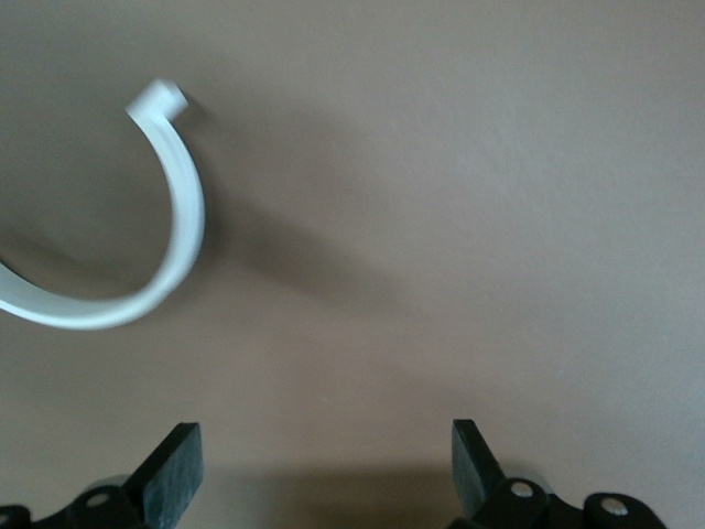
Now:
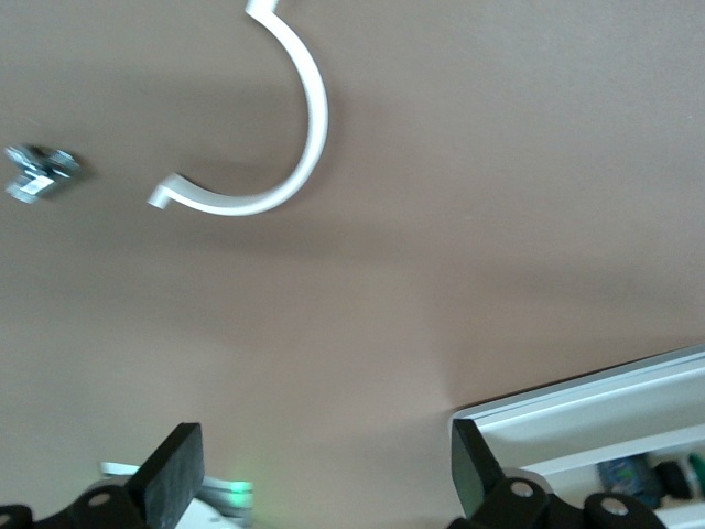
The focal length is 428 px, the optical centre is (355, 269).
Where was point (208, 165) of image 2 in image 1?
[32, 249]
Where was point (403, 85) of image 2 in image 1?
[294, 242]
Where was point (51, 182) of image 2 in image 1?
out of view
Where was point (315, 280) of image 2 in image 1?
[133, 413]
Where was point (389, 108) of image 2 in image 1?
[272, 260]
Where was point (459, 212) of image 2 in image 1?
[321, 386]
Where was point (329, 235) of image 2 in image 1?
[165, 369]
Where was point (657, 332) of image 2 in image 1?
out of view
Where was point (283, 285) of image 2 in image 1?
[90, 409]
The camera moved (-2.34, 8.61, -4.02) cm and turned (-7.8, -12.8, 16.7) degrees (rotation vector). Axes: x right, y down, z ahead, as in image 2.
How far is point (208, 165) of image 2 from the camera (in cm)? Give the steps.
Match in image 1: (32, 249)
Lens distortion: small
Corrected for the turn = (32, 249) rotated by (7.8, 12.8, -16.7) degrees = (160, 267)
Shift in y = 267 - 165 = 102 px
Pixels from centre = 267 - 269 = -2 px
Depth = (focal length * move down - pixels from centre * move ahead) / shift = (428 * 8.61 - (-2) * (-4.02)) / 102 = (3685.08 - 8.04) / 102 = 3677.04 / 102 = 36.0 cm
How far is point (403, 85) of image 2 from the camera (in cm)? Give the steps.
Match in image 1: (294, 242)
Lens distortion: small
Corrected for the turn = (294, 242) rotated by (7.8, 12.8, -16.7) degrees = (375, 189)
Shift in y = 189 - 85 = 104 px
Pixels from centre = 189 - 269 = -80 px
Depth = (focal length * move down - pixels from centre * move ahead) / shift = (428 * 8.61 - (-80) * (-4.02)) / 104 = (3685.08 - 321.6) / 104 = 3363.48 / 104 = 32.3 cm
